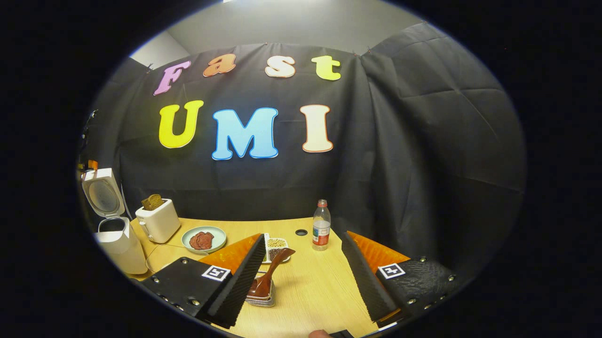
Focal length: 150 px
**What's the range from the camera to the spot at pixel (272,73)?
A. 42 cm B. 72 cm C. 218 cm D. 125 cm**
B

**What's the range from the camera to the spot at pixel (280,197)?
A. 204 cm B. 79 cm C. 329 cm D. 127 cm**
B

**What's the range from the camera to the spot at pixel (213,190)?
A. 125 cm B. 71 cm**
B

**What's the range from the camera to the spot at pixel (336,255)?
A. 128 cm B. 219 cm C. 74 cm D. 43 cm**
D

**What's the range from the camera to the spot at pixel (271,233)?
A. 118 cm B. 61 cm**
B

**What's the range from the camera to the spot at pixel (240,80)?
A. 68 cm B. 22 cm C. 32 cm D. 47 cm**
A

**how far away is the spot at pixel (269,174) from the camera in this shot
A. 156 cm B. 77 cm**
B

